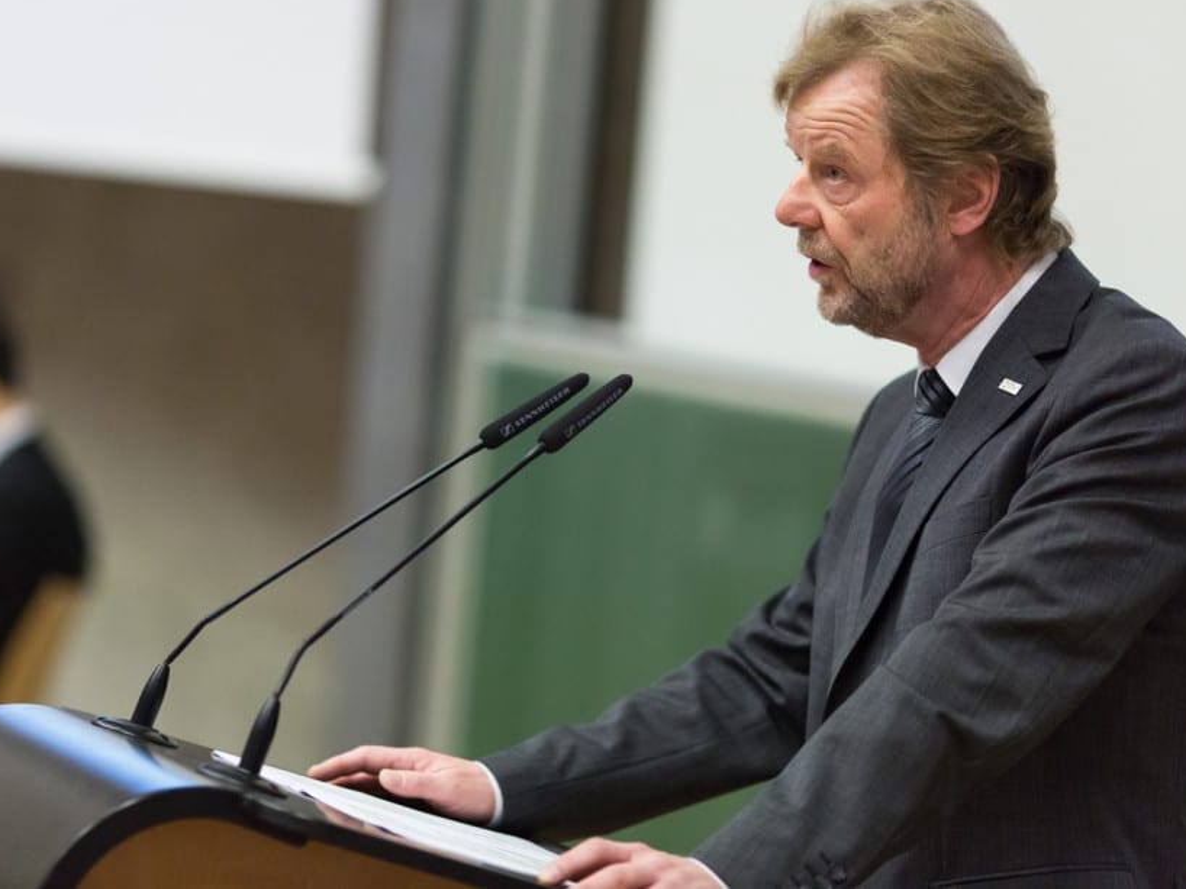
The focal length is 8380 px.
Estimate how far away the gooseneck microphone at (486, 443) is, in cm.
603.8
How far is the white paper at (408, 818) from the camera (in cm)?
597.2
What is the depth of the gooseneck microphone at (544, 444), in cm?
601.9
